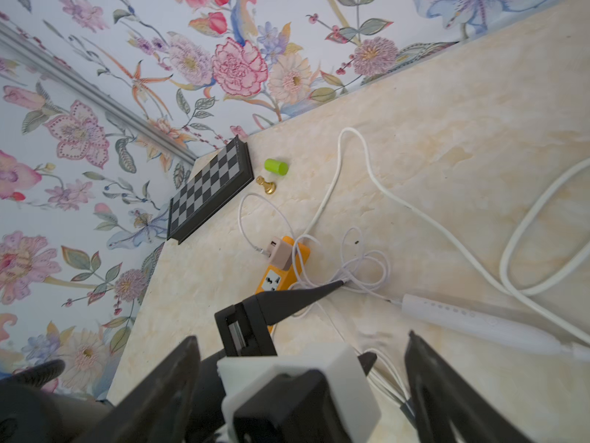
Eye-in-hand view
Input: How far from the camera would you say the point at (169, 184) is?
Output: 88.7 cm
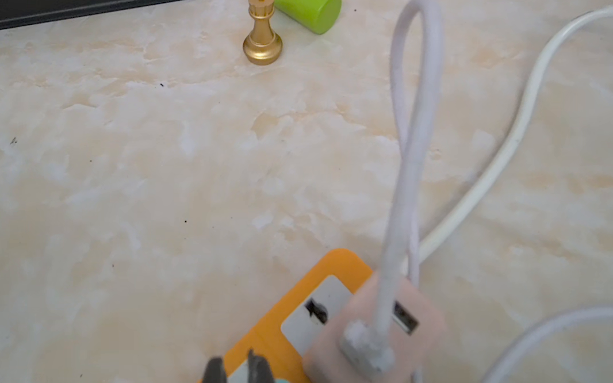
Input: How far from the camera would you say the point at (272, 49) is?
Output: 27.2 cm
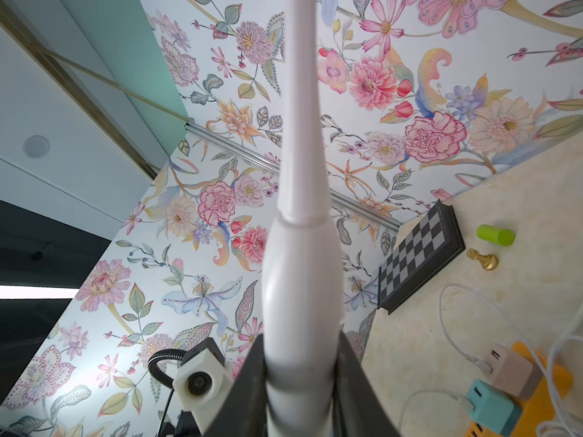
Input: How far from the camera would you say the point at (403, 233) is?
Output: 86.7 cm
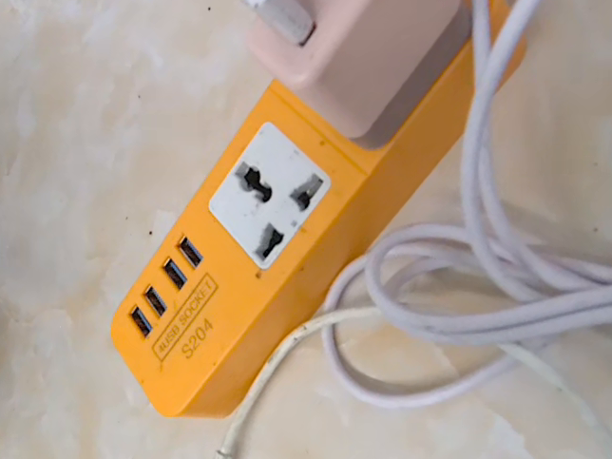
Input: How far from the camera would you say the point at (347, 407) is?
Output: 21.4 cm
